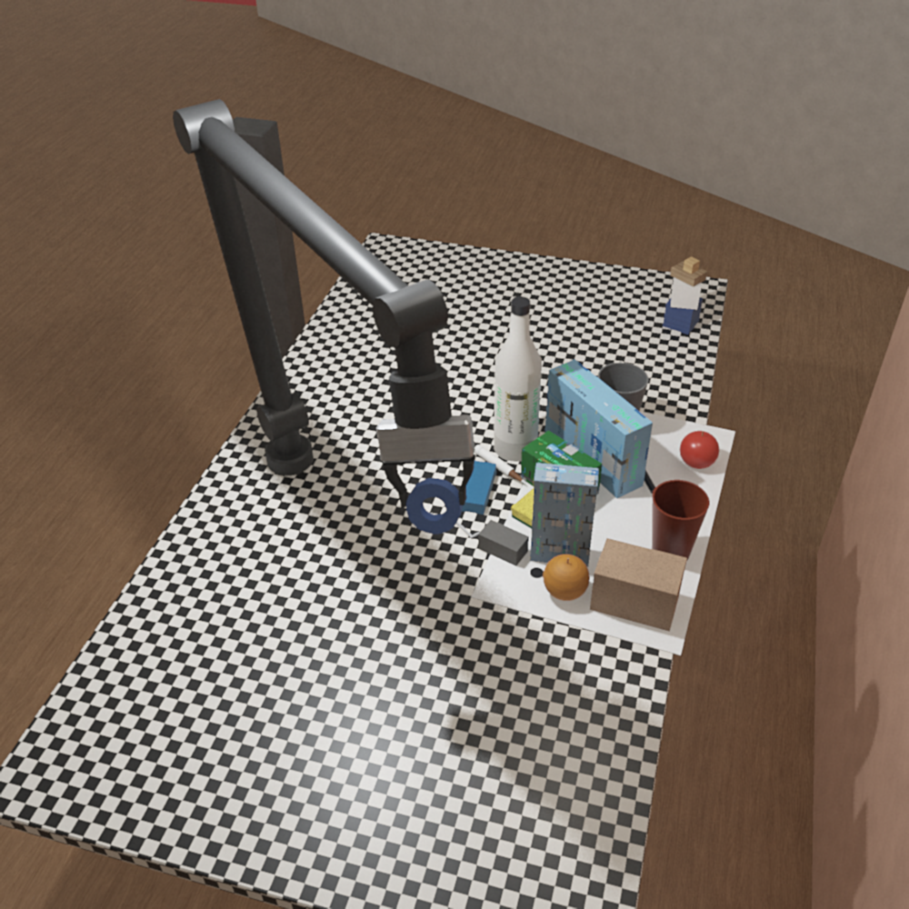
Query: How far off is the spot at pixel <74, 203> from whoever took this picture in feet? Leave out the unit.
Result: 13.4
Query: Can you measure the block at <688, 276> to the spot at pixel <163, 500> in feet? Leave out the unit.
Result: 5.3
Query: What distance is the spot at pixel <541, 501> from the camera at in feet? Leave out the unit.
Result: 4.7
